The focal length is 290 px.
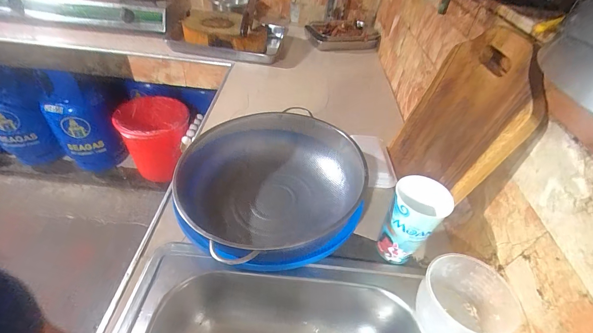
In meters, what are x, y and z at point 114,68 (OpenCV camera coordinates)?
(-0.705, -0.379, 1.124)

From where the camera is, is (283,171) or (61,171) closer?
(283,171)

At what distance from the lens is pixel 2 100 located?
4.098 ft

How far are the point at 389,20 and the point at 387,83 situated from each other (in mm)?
382

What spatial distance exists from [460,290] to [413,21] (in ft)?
2.550

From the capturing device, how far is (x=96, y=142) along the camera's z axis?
1438 mm

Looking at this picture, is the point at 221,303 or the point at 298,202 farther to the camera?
the point at 298,202

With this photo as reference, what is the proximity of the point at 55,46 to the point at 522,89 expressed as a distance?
144.2cm

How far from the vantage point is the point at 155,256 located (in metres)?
0.495

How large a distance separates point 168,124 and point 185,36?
1.680ft

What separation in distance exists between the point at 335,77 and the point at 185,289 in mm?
867

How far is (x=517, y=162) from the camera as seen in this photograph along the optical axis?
43.3 cm

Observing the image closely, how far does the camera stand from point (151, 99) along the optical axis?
1.504 m

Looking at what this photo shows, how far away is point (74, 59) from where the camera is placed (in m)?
1.104

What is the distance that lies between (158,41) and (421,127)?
100.1 cm

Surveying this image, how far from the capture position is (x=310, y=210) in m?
0.590

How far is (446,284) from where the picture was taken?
0.494 metres

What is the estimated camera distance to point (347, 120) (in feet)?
3.924

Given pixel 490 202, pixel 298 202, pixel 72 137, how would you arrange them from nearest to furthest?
1. pixel 490 202
2. pixel 298 202
3. pixel 72 137

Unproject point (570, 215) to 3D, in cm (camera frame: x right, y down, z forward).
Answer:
(32.1, 5.7, 33.9)

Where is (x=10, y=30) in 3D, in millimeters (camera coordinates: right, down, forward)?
(-1074, -510, 1087)

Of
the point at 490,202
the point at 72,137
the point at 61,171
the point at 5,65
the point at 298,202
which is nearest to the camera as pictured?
the point at 490,202

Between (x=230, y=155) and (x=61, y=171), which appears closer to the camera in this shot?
(x=230, y=155)
